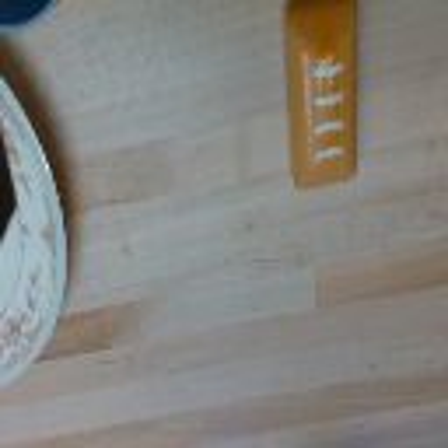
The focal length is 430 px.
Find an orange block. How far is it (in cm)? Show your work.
Location: (323, 92)
Endpoints: (288, 94), (355, 94)
Span in pixels = 355 - 288 = 67 px
Real span: about 4.9 cm
Distance from the camera = focal length * real span / span in pixels = 430 * 4.9 / 67 = 31.4 cm
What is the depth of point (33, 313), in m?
0.38
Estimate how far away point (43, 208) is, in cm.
34.2
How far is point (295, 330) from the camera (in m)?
0.41
